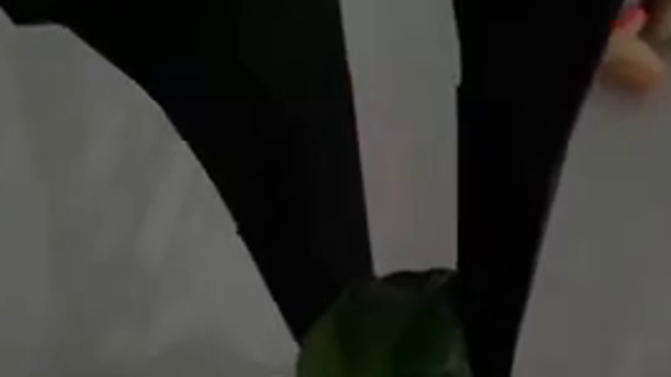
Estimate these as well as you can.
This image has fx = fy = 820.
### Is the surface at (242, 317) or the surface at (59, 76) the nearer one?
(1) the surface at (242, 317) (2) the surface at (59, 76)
1

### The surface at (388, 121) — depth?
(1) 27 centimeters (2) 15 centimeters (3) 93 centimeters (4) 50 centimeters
1

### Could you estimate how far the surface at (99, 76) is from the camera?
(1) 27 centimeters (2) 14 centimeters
1

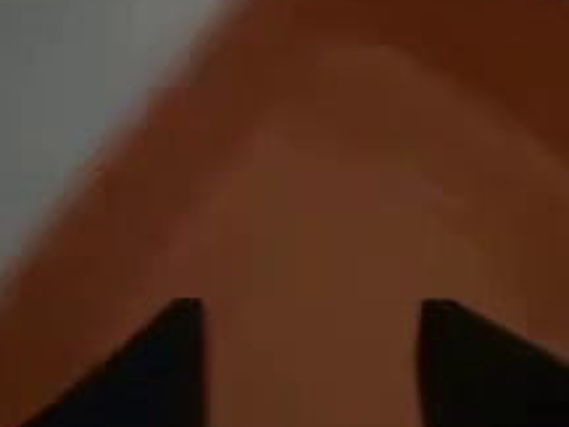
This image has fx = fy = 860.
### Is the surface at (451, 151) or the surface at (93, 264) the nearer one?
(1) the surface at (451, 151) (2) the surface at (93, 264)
2

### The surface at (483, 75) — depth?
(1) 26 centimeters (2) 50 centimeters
1

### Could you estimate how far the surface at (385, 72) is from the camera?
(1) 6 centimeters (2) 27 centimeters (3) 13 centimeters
2

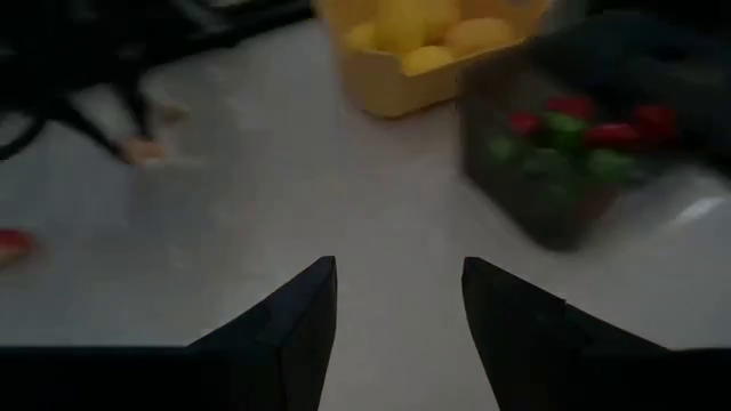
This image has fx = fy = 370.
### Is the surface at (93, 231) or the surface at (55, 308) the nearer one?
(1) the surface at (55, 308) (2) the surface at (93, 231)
1

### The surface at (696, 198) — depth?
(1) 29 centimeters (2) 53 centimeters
1

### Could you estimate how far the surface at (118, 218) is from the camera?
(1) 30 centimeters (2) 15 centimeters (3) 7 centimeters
1

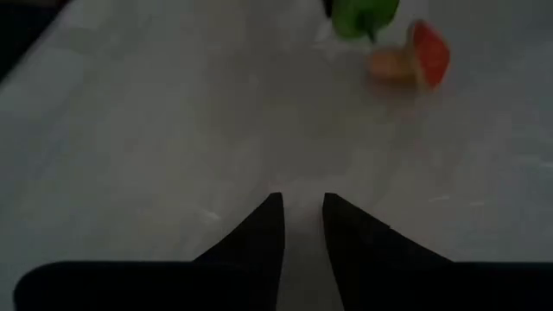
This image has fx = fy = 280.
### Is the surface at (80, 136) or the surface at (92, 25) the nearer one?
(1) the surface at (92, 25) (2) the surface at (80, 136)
2

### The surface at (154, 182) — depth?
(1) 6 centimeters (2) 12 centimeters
2

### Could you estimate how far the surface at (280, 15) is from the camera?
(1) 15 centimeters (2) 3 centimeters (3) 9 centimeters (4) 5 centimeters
1

